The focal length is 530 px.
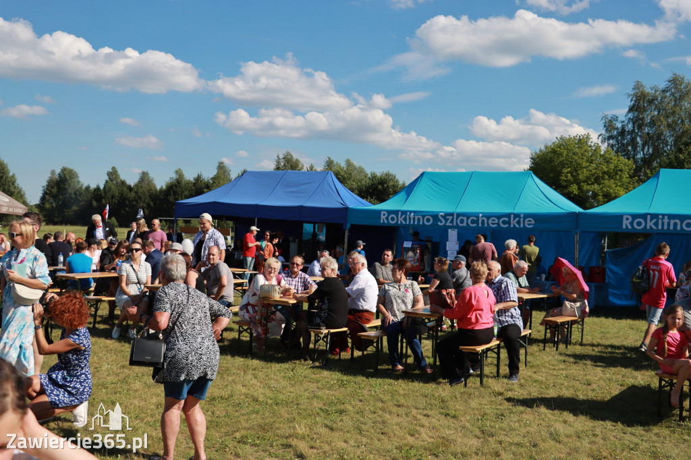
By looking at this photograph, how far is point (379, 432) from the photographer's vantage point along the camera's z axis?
4.21 metres

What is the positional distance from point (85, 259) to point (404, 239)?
9.59 meters

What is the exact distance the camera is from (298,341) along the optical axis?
6.89 meters

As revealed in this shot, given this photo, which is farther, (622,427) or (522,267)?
(522,267)

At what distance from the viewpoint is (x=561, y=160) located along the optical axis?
39.2 metres

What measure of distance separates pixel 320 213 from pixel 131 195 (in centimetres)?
4773

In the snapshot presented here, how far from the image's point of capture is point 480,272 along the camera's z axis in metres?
5.32

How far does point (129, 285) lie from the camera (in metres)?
6.90

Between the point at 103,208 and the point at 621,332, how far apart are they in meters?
58.1

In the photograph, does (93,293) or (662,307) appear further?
(93,293)

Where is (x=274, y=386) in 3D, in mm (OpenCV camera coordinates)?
(-715, 1570, 5355)

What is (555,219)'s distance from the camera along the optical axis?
10672 millimetres

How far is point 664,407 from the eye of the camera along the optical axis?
4.83 m

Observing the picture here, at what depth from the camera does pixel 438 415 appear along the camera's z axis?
4.62 meters

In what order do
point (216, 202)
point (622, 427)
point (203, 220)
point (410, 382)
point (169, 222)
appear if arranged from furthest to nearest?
1. point (169, 222)
2. point (216, 202)
3. point (203, 220)
4. point (410, 382)
5. point (622, 427)

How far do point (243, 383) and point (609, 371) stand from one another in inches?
164

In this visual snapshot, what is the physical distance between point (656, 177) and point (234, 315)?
8980 millimetres

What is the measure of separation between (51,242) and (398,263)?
23.3 feet

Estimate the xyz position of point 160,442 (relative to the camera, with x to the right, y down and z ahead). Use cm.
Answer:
(-132, 152, 380)

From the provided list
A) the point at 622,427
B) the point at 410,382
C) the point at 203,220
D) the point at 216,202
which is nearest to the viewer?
the point at 622,427

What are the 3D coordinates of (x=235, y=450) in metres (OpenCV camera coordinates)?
(-0.78, 1.56, 3.78)

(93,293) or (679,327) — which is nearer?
(679,327)

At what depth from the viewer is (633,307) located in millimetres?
11531
